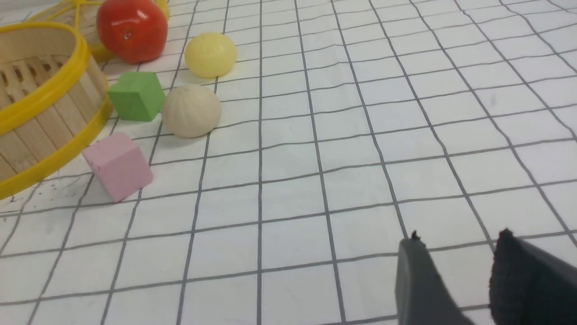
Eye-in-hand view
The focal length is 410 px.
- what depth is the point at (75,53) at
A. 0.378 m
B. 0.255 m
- A.
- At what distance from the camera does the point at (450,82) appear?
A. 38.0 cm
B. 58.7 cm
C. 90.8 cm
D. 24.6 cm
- A.
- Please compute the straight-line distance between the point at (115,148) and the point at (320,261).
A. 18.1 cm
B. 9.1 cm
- A.
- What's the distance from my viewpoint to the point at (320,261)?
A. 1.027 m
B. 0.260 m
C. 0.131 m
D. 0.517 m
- B.
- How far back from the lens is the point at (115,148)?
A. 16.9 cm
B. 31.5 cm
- B.
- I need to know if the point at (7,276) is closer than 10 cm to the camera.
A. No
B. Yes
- A.
